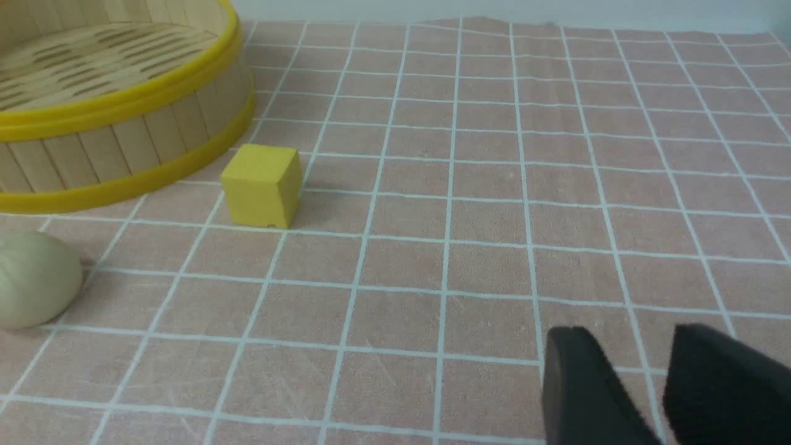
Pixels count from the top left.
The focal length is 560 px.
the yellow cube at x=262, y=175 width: 45 millimetres
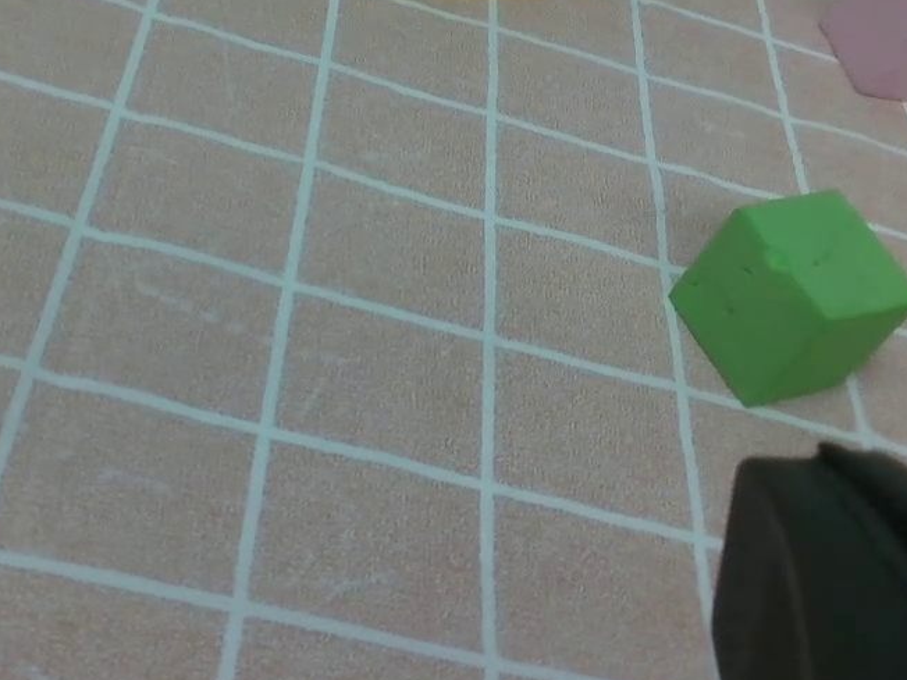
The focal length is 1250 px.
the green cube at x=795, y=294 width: 46 millimetres
